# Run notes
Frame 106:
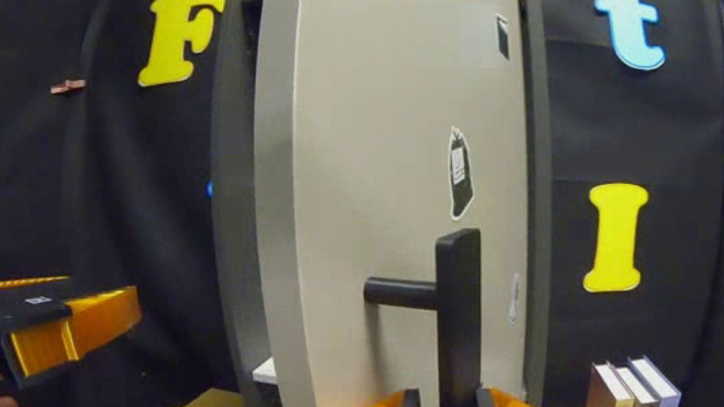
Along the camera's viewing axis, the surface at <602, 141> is 1012 mm out.
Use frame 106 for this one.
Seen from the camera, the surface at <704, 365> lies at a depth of 924 mm.
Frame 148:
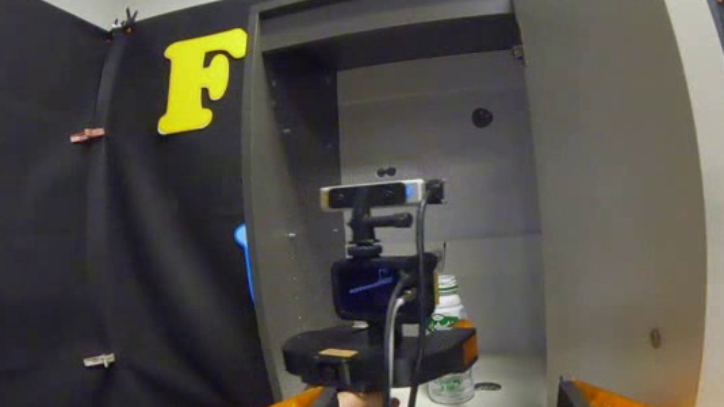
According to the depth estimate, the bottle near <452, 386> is 582 mm from the camera.
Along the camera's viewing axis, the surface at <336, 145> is 813 mm out.
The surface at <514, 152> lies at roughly 749 mm from the camera.
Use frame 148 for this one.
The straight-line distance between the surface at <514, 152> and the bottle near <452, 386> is 473 mm.
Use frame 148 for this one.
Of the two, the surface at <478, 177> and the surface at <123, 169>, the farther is the surface at <123, 169>.
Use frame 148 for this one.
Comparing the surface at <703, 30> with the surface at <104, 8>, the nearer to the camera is the surface at <703, 30>.
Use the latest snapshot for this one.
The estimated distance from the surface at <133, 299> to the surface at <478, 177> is 855 mm.
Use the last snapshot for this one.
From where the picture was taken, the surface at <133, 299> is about 933 mm away.
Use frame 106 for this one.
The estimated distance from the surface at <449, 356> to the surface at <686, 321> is 1303 mm.
